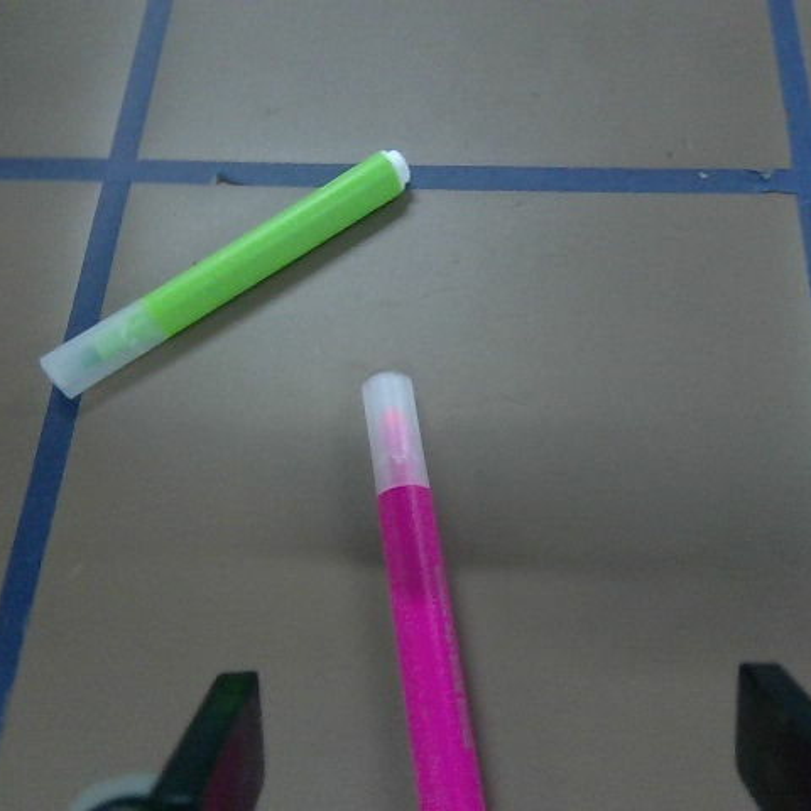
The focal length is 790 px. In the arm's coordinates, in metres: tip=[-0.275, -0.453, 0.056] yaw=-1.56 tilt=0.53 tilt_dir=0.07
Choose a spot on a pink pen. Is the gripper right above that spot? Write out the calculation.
Pink pen: at (438, 713)
Going straight down, the gripper lands at: (489, 703)
Gap right in the picture ≈ -0.013 m
Gap up in the picture ≈ -0.002 m
Picture right, in the arm's axes = (cos(yaw), sin(yaw)) = (cos(-1.56), sin(-1.56)) = (0.011, -1.000)
Picture up, in the arm's axes = (-sin(yaw), cos(yaw)) = (1.000, 0.011)
Move = gap right × picture right + gap up × picture up = -0.013 × (0.011, -1.000) + (-0.002) × (1.000, 0.011) = (-0.002, 0.013) m
Target = tip + move = (-0.275, -0.453) + (-0.002, 0.013) = (-0.277, -0.440) m
Length of the move = √((-0.002)² + 0.013²) = 0.013 m
Lined up (within 0.02 m)? 0.013 < 0.02, so yes
